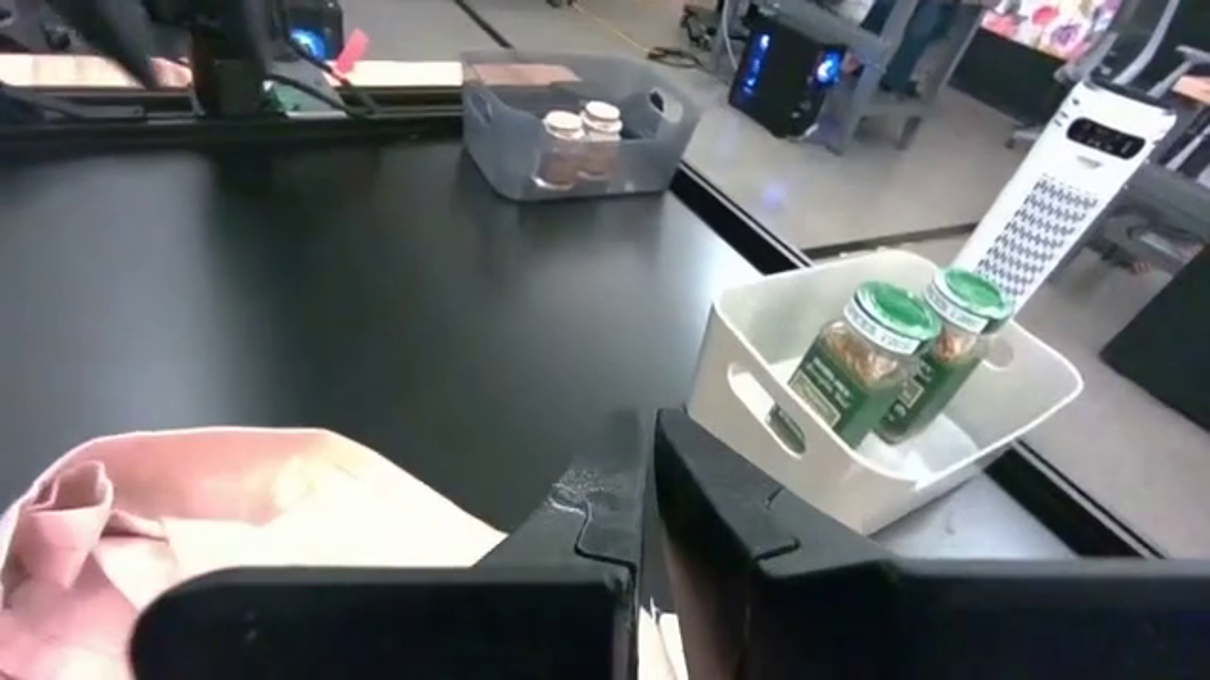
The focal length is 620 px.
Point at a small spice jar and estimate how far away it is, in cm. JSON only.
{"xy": [556, 176], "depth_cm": 52.7}
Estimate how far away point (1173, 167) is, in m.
2.338
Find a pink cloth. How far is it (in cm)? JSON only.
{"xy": [161, 507], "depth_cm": 24.1}
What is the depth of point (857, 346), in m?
0.312
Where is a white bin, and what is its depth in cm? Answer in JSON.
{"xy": [866, 484], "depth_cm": 27.1}
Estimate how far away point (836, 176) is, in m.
2.941
